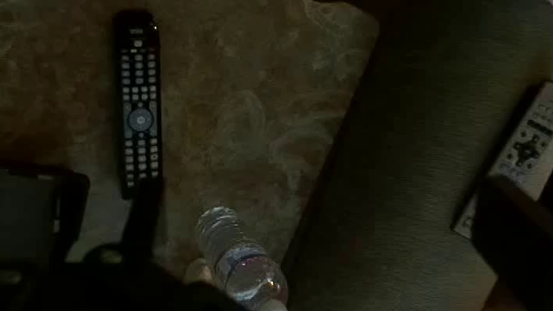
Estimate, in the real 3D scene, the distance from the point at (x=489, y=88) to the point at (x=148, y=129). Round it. Around 37 cm.
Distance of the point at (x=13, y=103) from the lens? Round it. About 58 cm.
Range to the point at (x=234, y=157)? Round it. 71 cm.
